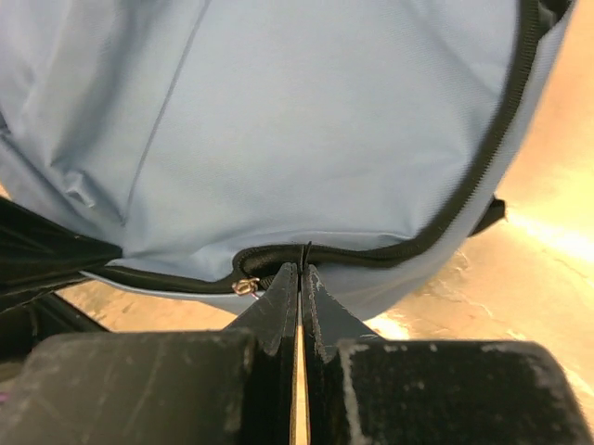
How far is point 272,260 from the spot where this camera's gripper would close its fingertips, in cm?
1.9

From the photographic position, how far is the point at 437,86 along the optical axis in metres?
0.18

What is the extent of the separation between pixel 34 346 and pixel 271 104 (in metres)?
0.37

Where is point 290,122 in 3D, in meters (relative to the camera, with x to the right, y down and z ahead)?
(-0.008, -0.057, 0.199)

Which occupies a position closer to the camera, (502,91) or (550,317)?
(502,91)

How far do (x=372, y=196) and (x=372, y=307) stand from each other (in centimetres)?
6.4

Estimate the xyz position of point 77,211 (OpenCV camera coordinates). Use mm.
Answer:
(-152, -11, 242)

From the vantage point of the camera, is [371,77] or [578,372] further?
[578,372]

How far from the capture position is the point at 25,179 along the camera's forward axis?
0.26 metres

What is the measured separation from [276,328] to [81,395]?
0.174 feet

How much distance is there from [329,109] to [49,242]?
7.01 inches

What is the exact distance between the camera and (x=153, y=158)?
22.4 cm

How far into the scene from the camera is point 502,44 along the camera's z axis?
172 millimetres

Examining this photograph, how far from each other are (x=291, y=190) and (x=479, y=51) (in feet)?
0.38

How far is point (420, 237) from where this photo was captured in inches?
6.99

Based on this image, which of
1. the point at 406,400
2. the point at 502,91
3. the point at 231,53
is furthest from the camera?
the point at 231,53

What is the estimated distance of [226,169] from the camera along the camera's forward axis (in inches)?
8.30

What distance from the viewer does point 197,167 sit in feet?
0.71

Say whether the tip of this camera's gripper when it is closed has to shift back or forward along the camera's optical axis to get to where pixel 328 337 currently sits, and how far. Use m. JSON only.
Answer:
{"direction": "back", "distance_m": 0.074}

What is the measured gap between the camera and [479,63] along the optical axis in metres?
0.18

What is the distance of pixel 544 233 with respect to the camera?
25.1 centimetres

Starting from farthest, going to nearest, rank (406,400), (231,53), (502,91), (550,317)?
(550,317) > (231,53) > (502,91) > (406,400)

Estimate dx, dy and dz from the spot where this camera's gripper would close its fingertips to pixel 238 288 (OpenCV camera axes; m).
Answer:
(-0.029, 0.010, 0.020)

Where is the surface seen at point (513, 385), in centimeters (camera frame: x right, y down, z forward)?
(1.8, 1.3, 3.1)

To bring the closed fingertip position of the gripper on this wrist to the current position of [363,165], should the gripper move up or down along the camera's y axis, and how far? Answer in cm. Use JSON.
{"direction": "up", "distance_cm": 5.0}

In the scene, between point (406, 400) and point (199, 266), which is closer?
point (406, 400)

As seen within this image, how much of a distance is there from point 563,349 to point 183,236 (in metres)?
0.26
